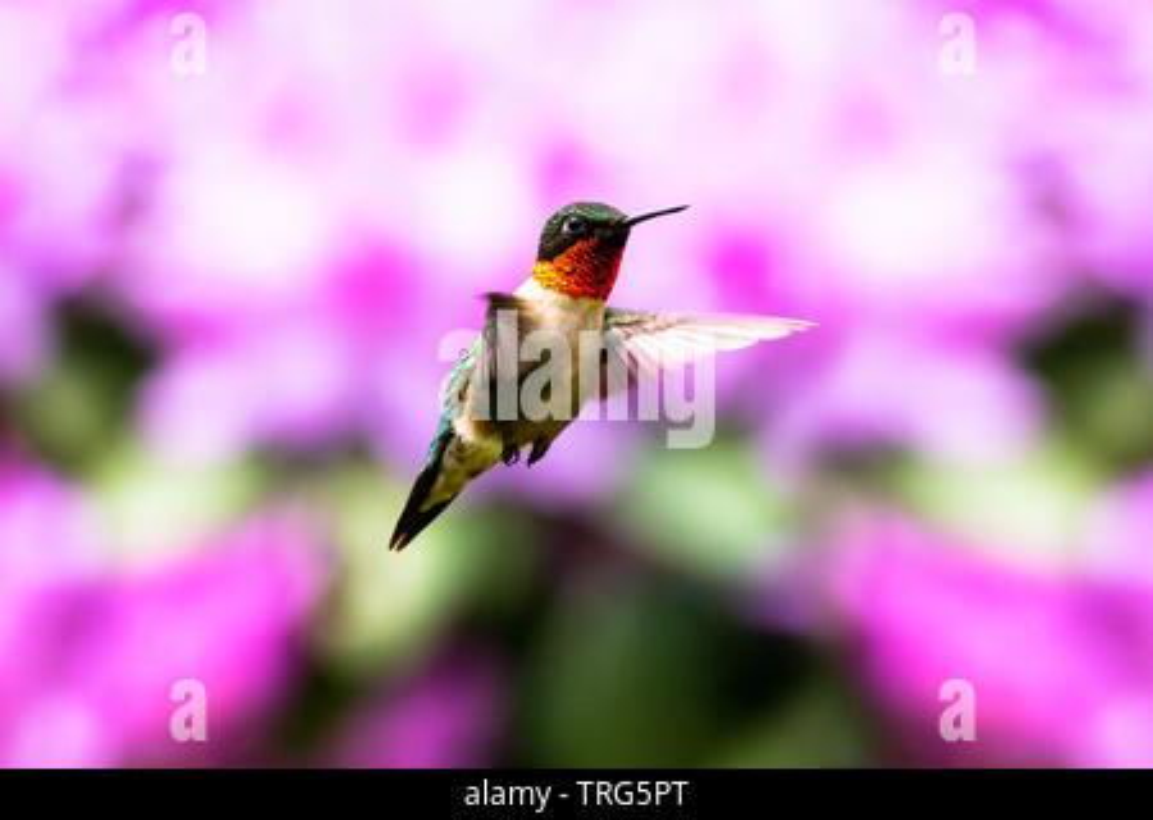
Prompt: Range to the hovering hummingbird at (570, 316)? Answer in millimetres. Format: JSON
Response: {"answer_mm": 395}

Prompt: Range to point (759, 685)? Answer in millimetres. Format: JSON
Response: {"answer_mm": 527}

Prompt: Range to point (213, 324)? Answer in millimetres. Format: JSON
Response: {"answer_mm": 533}

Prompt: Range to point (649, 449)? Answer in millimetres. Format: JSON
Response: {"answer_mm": 534}

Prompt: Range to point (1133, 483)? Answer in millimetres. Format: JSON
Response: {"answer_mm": 526}

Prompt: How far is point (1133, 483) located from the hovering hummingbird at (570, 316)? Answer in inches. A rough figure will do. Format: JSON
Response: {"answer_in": 8}

